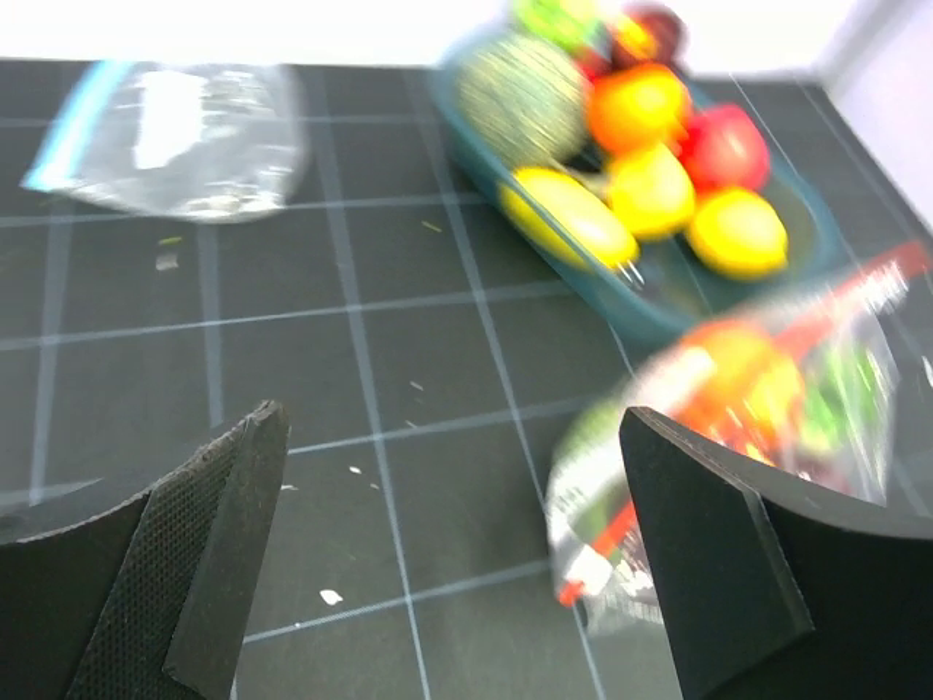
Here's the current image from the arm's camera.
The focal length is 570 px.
In this image, is the red fruit at column 723, row 149 less than 90 cm from the tips of the fingers? (Y/N)
Y
